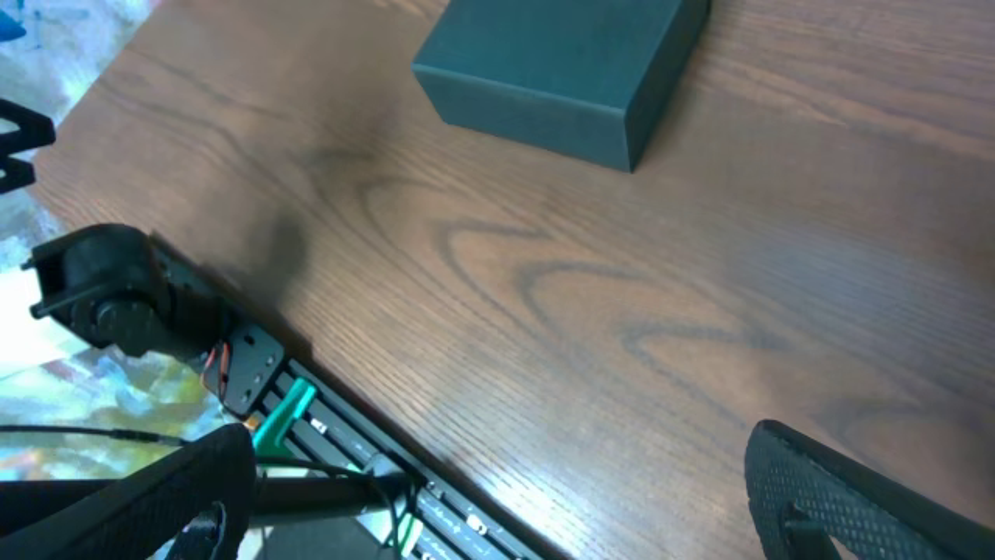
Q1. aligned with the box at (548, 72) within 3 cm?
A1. no

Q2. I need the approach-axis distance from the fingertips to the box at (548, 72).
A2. 0.351 m

